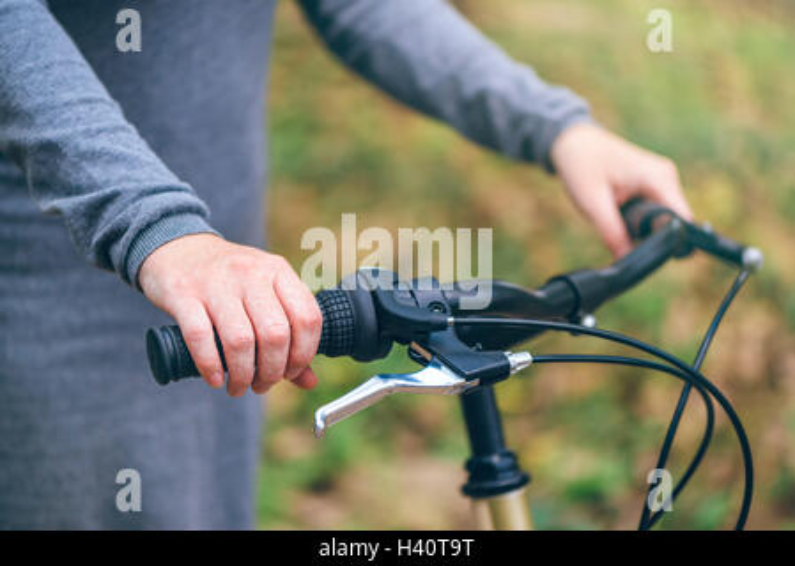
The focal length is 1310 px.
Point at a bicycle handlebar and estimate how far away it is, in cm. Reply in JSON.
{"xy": [434, 306], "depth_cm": 90.5}
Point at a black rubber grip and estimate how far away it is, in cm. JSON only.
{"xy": [185, 367], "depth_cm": 82.2}
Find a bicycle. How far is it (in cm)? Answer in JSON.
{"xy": [487, 354], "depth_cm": 87.1}
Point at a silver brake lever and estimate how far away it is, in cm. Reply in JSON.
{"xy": [404, 384], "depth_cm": 84.5}
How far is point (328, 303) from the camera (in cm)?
86.3
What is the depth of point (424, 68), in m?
1.273
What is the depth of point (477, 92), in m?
1.241
